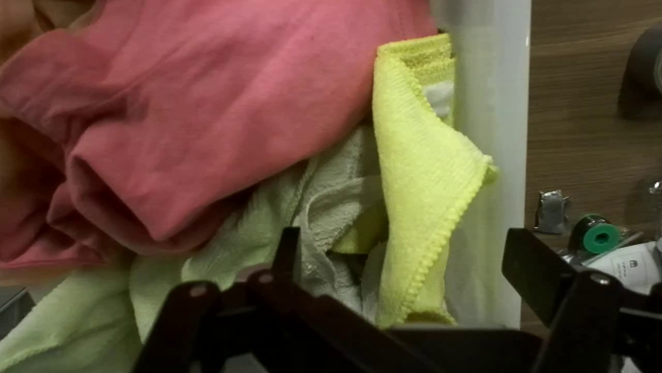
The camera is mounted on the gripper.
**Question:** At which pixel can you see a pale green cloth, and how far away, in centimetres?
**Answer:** (88, 311), 20.2 centimetres

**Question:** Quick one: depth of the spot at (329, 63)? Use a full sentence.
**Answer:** The estimated depth of the spot at (329, 63) from the camera is 15.6 centimetres.

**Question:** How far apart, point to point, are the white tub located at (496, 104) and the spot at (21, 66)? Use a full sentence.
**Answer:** The direct distance between the white tub located at (496, 104) and the spot at (21, 66) works out to 18.1 centimetres.

